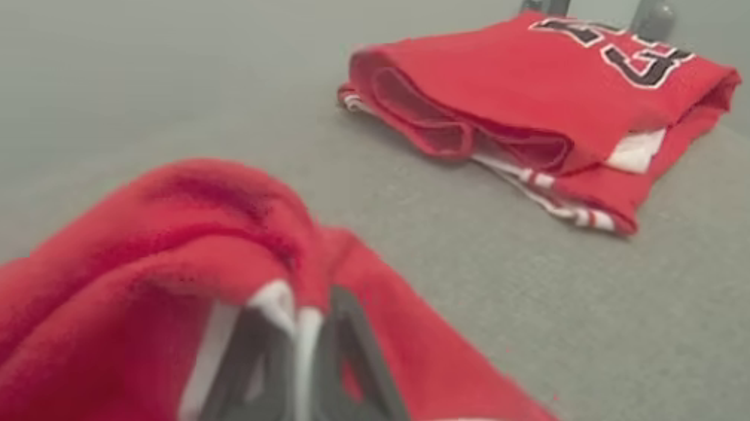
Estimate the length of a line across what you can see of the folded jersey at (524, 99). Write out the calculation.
Real size ~ 17.7 cm
Endpoints: (377, 44), (680, 157)
Size in pixels = sqrt((680 - 377)**2 + (157 - 44)**2) = 323 px
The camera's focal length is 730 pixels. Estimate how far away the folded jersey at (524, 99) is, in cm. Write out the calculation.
Depth = focal length * real size / size in pixels = 730 * 17.7 / 323 = 40.0 cm
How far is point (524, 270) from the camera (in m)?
0.302
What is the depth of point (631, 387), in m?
0.257
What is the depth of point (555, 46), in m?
0.432
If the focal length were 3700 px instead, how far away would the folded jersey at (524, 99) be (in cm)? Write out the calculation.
Depth = focal length * real size / size in pixels = 3700 * 17.7 / 323 = 202.8 cm
